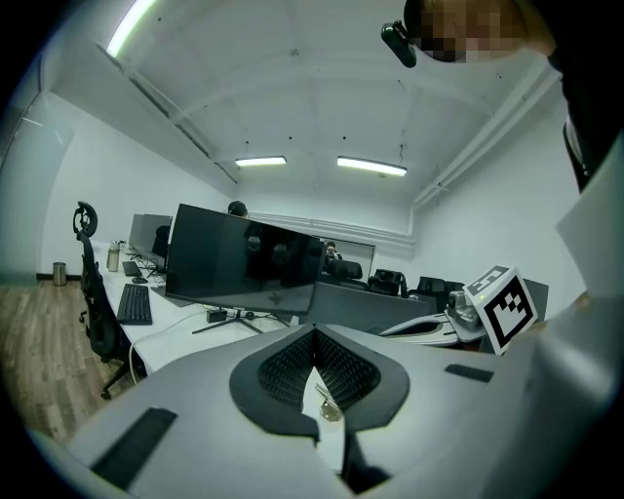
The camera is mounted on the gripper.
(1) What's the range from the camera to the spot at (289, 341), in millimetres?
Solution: about 81 millimetres
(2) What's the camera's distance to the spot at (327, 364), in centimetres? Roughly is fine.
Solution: about 9 centimetres
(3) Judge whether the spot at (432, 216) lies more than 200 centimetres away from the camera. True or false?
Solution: true
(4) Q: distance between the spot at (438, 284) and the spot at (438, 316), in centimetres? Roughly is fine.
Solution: about 158 centimetres
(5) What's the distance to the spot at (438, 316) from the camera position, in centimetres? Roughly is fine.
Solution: about 17 centimetres
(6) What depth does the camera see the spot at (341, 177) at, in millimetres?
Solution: about 3352 millimetres
